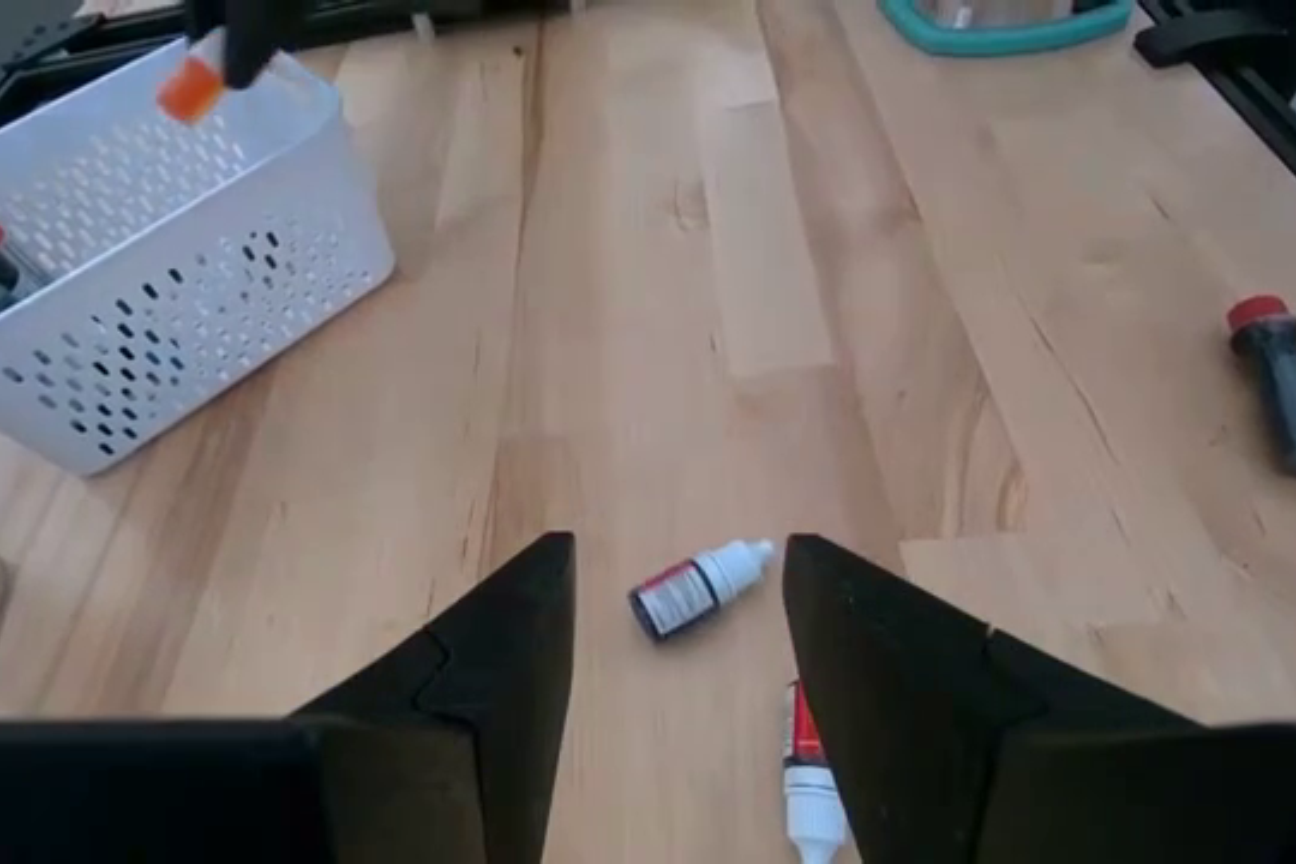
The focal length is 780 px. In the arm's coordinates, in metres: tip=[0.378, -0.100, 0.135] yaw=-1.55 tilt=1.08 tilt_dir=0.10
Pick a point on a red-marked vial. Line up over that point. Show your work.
Red-marked vial: at (805, 781)
Going straight down, the gripper lands at: (727, 837)
Error right in the image ~ 0.021 m
Error up in the image ~ 0.009 m
Image right, in the arm's axes = (cos(yaw), sin(yaw)) = (cos(-1.55), sin(-1.55)) = (0.021, -1.000)
Image up, in the arm's axes = (-sin(yaw), cos(yaw)) = (1.000, 0.021)
Move = error right * image right + error up * image up = 0.021 * (0.021, -1.000) + 0.009 * (1.000, 0.021) = (0.009, -0.021) m
Target = tip + move = (0.378, -0.100) + (0.009, -0.021) = (0.387, -0.121) m
Length of the move = sqrt(0.009**2 + (-0.021)**2) = 0.023 m
Lined up before moving (within 0.02 m)? 0.023 >= 0.02, so no
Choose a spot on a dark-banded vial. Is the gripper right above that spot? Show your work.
Dark-banded vial: at (697, 589)
Going straight down, the gripper lands at: (727, 837)
Error right in the image ~ -0.003 m
Error up in the image ~ 0.066 m
Image right, in the arm's axes = (cos(yaw), sin(yaw)) = (cos(-1.55), sin(-1.55)) = (0.021, -1.000)
Image up, in the arm's axes = (-sin(yaw), cos(yaw)) = (1.000, 0.021)
Move = error right * image right + error up * image up = -0.003 * (0.021, -1.000) + 0.066 * (1.000, 0.021) = (0.066, 0.004) m
Target = tip + move = (0.378, -0.100) + (0.066, 0.004) = (0.444, -0.096) m
Length of the move = sqrt(0.066**2 + 0.004**2) = 0.066 m
Lined up (within 0.02 m)? 0.066 >= 0.02, so no
